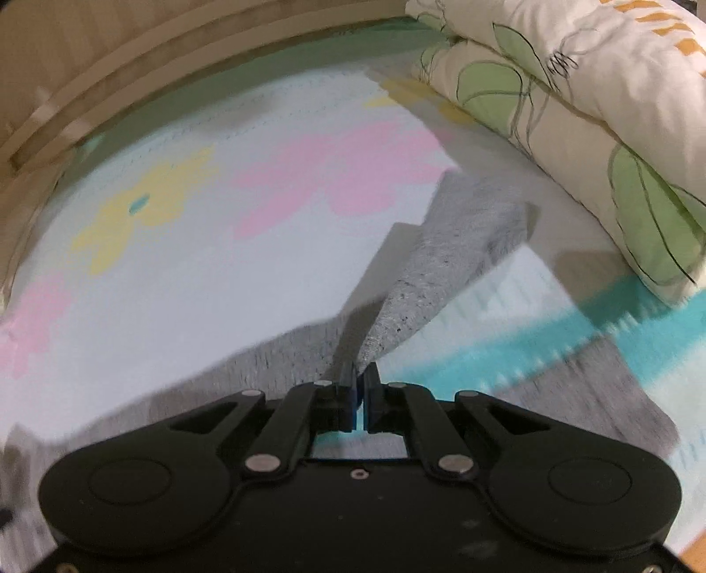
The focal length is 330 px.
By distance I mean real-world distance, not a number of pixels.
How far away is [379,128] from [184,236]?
34.4cm

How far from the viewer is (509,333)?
268mm

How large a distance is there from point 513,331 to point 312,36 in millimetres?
1088

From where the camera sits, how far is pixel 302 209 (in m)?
0.39

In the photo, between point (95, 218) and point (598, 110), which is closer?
point (598, 110)

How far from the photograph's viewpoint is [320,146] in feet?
1.53

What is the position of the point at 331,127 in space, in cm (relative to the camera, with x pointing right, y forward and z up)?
(-4.9, 50.2, 27.8)

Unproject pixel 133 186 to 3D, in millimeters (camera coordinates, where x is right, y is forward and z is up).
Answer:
(-462, 514, 210)

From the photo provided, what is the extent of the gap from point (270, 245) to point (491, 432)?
335mm

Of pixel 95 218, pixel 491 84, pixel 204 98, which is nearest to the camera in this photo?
pixel 491 84

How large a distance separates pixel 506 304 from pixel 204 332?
0.30m

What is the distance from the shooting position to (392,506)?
4.5 centimetres

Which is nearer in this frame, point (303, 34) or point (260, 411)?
point (260, 411)

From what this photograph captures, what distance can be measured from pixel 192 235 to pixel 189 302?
0.377 feet

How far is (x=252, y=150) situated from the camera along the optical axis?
1.625 feet

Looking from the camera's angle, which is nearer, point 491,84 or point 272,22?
point 491,84

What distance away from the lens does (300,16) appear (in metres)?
0.74

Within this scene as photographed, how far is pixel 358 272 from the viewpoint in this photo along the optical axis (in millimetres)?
322

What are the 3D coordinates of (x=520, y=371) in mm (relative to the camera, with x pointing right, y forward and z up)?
(137, 247, -70)

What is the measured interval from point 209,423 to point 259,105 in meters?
0.72

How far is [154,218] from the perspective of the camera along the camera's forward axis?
0.43 metres

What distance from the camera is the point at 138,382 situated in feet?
0.92

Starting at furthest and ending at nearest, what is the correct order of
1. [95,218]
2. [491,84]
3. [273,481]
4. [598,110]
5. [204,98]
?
[204,98] > [95,218] > [491,84] > [598,110] > [273,481]
